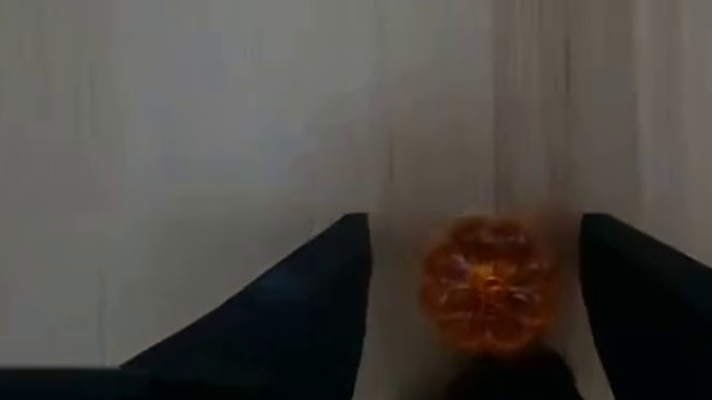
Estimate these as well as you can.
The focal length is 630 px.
- TCP correction for the orange pumpkin trinket at pixel (489,286): right by 1 millimetre, down by 2 millimetres
- the orange pumpkin trinket at pixel (489,286) range from camera: 99 millimetres
